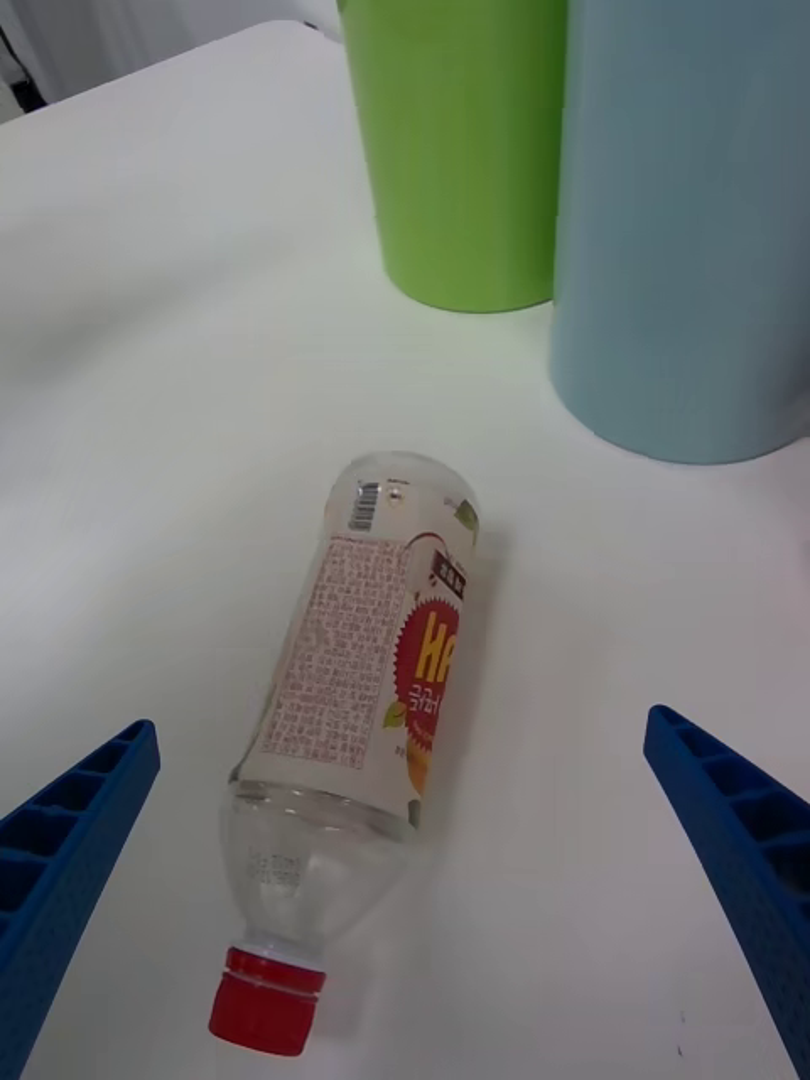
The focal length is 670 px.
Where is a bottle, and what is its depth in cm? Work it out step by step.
Position in the image: (333, 782)
Endpoints: (243, 1043), (436, 462)
Apparent size = sqrt((436 - 243)^2 + (1043 - 462)^2) = 612 px
True size ≈ 20.8 cm
Depth = focal length * true size / apparent size = 670 * 20.8 / 612 = 22.8 cm
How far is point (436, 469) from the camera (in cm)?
27.6
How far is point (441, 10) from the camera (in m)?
0.292
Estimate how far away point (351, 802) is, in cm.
20.7
